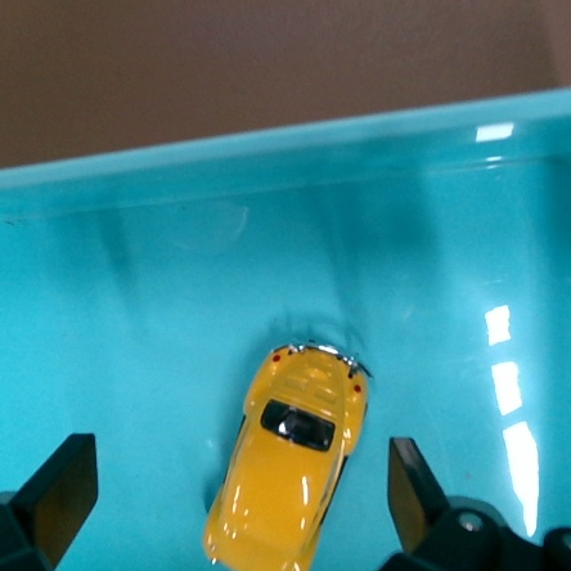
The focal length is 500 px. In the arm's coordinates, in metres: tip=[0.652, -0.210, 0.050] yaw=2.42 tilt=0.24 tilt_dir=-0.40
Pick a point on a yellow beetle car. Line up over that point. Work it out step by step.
Yellow beetle car: pixel (306, 400)
Where the gripper would land: (262, 417)
Gap right in the picture ≈ 0.016 m
Gap up in the picture ≈ 0.007 m
Picture right, in the arm's axes = (cos(yaw), sin(yaw)) = (cos(2.42), sin(2.42)) = (-0.751, 0.661)
Picture up, in the arm's axes = (-sin(yaw), cos(yaw)) = (-0.661, -0.751)
Move = gap right × picture right + gap up × picture up = 0.016 × (-0.751, 0.661) + 0.007 × (-0.661, -0.751) = (-0.017, 0.005) m
Goal = tip + move = (0.652, -0.210) + (-0.017, 0.005) = (0.635, -0.205) m
Length of the move = √((-0.017)² + 0.005²) = 0.018 m
Lined up before moving (within 0.02 m)? 0.018 < 0.02, so yes
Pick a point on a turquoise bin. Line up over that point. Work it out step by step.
Turquoise bin: pixel (489, 248)
Where the gripper would land: (262, 417)
Gap right in the picture ≈ 0.081 m
Gap up in the picture ≈ 0.061 m
Picture right, in the arm's axes = (cos(yaw), sin(yaw)) = (cos(2.42), sin(2.42)) = (-0.751, 0.661)
Picture up, in the arm's axes = (-sin(yaw), cos(yaw)) = (-0.661, -0.751)
Move = gap right × picture right + gap up × picture up = 0.081 × (-0.751, 0.661) + 0.061 × (-0.661, -0.751) = (-0.101, 0.008) m
Goal = tip + move = (0.652, -0.210) + (-0.101, 0.008) = (0.551, -0.202) m
Length of the move = √((-0.101)² + 0.008²) = 0.101 m
Lined up before moving (within 0.02 m)? 0.101 ≥ 0.02, so no
